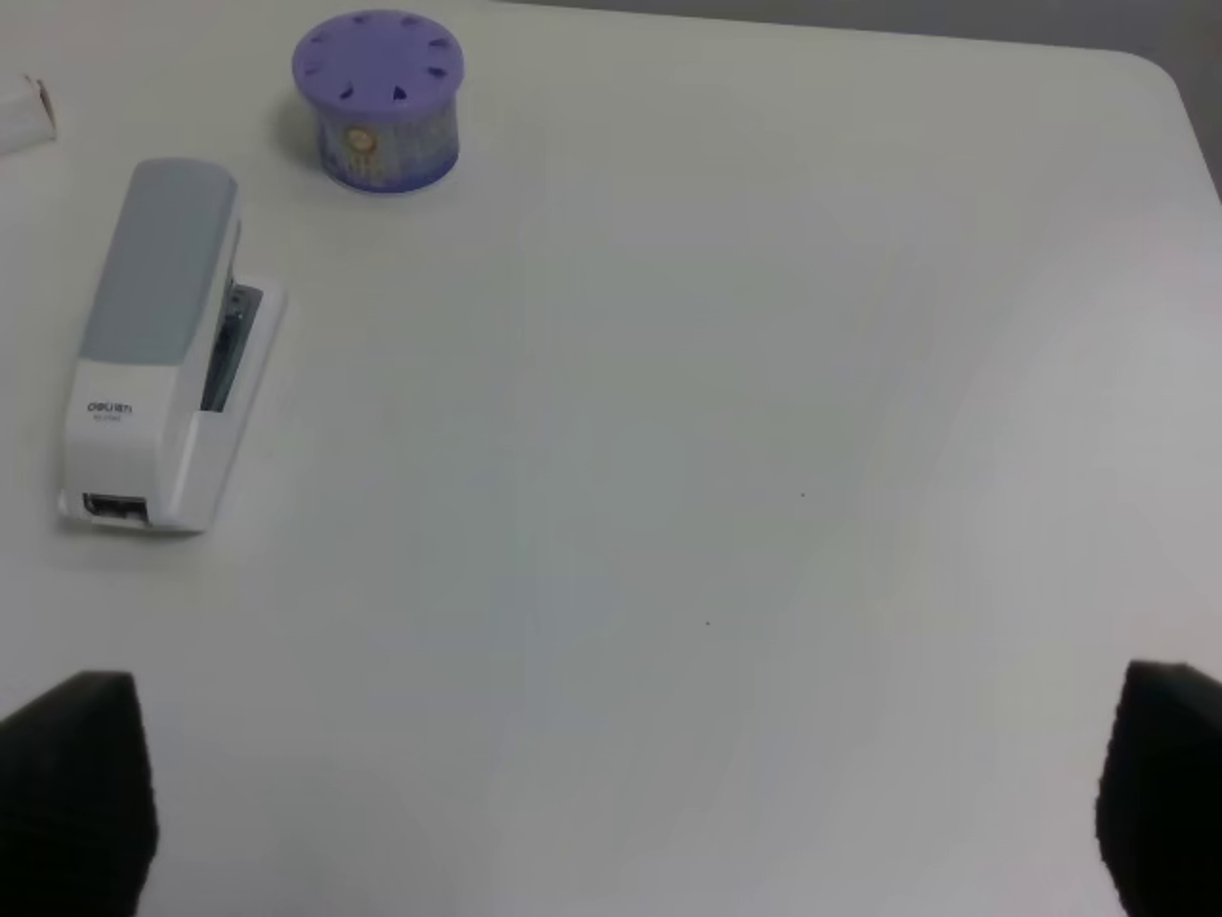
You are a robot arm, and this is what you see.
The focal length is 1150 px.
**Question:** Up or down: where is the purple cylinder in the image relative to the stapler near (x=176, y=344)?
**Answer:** up

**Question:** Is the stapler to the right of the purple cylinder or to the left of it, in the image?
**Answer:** left

